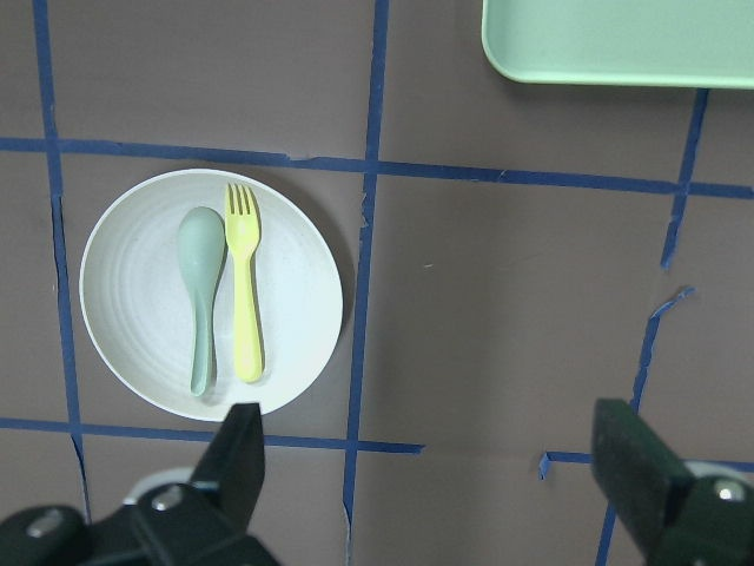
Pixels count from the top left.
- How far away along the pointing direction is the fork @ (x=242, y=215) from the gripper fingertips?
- about 26.4 cm
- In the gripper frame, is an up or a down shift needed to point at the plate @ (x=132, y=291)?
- down
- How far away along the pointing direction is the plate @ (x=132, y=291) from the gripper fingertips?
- about 26.7 cm
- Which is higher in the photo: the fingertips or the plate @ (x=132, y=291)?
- the plate @ (x=132, y=291)
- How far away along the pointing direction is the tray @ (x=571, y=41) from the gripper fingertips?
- about 27.1 cm
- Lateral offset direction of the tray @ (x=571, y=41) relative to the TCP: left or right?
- right
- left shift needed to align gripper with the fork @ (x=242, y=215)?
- yes
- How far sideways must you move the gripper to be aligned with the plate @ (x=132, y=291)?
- 21.7 cm to the left
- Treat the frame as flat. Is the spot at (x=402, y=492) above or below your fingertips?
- below
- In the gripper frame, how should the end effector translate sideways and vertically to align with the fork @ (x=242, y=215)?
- 12.6 cm to the left, then 3.4 cm up
